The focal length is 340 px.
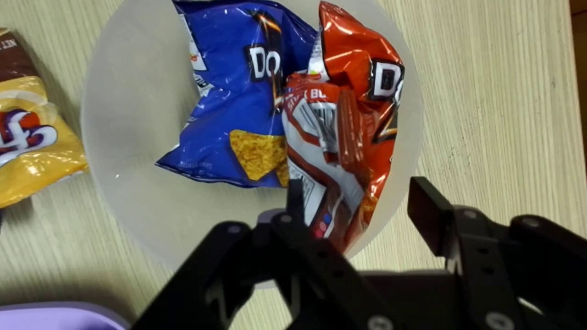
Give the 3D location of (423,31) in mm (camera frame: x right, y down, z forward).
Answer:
(114, -119, 300)

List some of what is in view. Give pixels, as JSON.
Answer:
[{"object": "blue bag", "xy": [233, 101]}]

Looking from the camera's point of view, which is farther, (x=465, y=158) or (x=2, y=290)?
(x=465, y=158)

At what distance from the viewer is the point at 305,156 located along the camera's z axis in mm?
183

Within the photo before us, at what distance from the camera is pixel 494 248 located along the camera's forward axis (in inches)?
3.88

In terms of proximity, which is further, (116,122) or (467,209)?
(116,122)

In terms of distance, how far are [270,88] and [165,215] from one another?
0.109m

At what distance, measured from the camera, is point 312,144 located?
180 millimetres

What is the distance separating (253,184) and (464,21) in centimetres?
24.6

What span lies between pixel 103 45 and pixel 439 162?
0.288m

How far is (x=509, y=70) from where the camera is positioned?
0.324 metres

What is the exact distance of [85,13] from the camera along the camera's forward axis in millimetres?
247

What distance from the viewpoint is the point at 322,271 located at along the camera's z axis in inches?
3.54

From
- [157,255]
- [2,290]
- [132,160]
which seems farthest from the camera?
[2,290]

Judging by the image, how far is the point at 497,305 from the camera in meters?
0.075

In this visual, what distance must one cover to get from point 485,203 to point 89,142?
348 millimetres

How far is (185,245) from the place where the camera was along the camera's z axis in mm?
219

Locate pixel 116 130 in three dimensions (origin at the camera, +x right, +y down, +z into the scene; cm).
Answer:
(-11.2, -2.2, 21.1)
